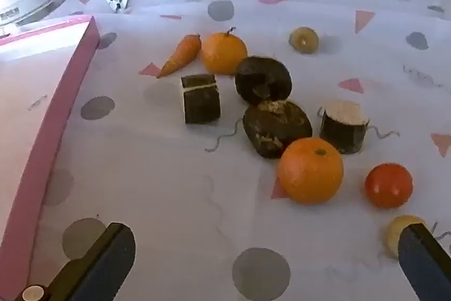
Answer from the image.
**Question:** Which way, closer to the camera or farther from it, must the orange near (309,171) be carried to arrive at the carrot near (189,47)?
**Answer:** farther

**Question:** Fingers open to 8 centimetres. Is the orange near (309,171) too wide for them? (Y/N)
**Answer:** N

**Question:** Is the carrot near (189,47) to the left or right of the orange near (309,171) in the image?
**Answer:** left

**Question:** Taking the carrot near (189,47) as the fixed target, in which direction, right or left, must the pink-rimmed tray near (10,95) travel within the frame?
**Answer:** right

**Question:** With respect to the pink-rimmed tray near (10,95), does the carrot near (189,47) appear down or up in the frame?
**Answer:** up

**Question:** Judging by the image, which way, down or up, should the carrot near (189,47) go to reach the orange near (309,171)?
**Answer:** down

